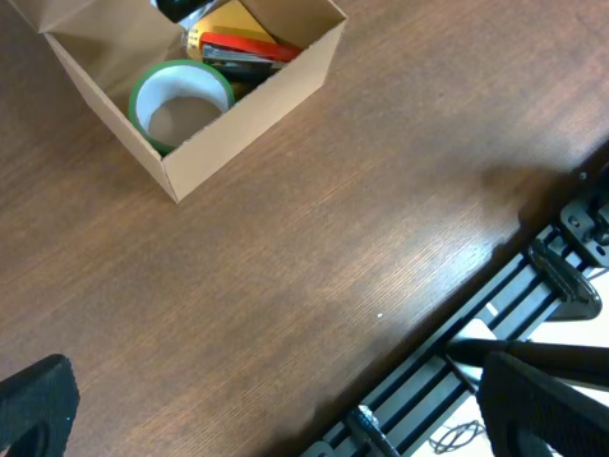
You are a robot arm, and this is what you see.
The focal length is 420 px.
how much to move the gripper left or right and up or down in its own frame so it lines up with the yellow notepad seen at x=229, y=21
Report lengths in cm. 5.4 cm left, 7.7 cm up
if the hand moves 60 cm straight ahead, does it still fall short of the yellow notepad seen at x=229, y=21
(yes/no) No
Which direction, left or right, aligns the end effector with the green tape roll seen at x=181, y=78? Left
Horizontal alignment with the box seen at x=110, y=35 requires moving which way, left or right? Left
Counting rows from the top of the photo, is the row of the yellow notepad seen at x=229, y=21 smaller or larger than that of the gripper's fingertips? Smaller
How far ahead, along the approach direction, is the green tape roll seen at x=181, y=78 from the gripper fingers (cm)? Approx. 32.3 cm
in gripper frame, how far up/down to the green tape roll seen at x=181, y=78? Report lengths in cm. 2.9 cm up
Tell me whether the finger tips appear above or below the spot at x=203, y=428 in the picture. Above
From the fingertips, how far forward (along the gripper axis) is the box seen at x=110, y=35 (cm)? Approx. 31.1 cm
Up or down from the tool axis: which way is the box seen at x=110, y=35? Up
